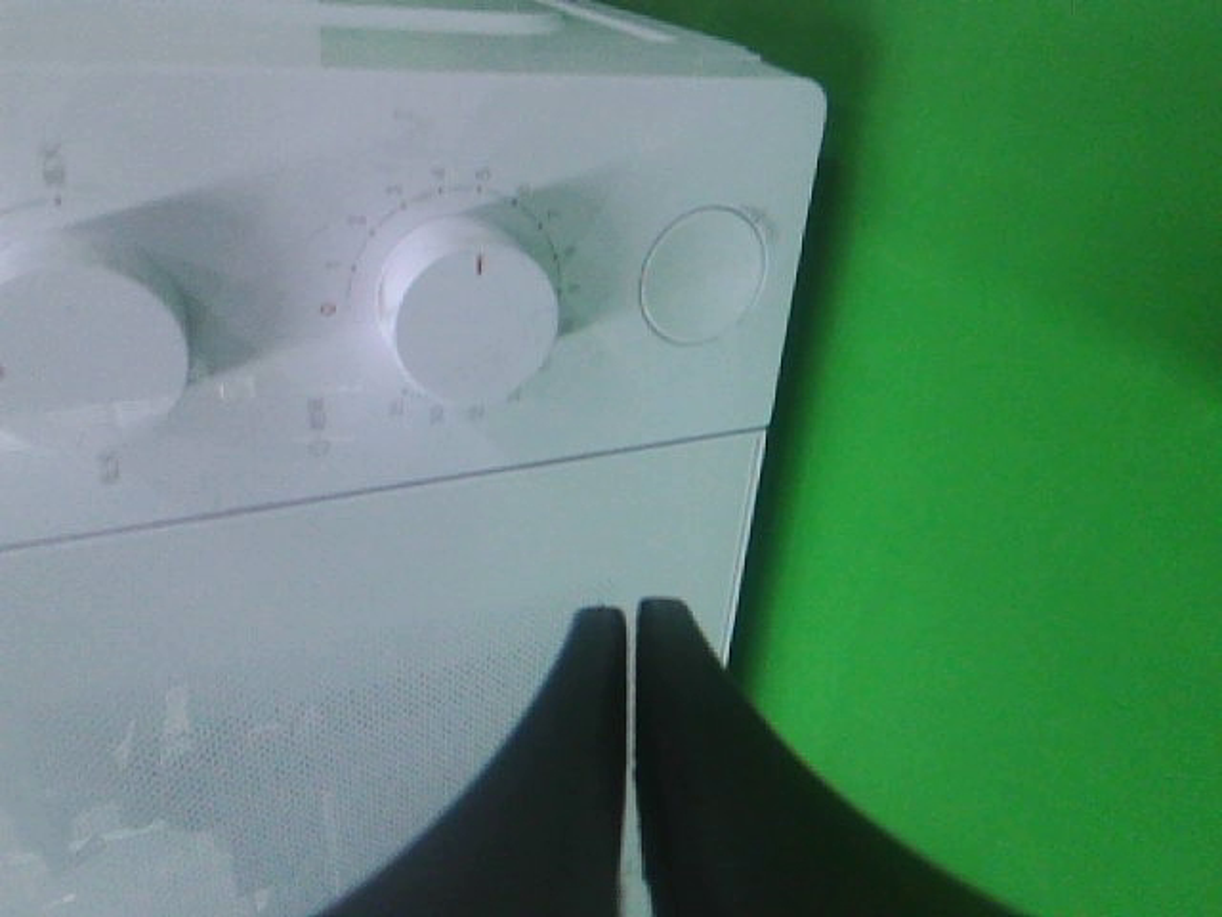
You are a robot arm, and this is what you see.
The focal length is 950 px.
(1) Give me the width of the round button at pixel column 707, row 266, please.
Solution: about 3.5 cm
(2) Of the round button at pixel column 707, row 266 and the dial at pixel column 468, row 310, which lies nearer to the camera?
Solution: the dial
(3) width of the dial at pixel column 468, row 310?
Solution: about 3.9 cm
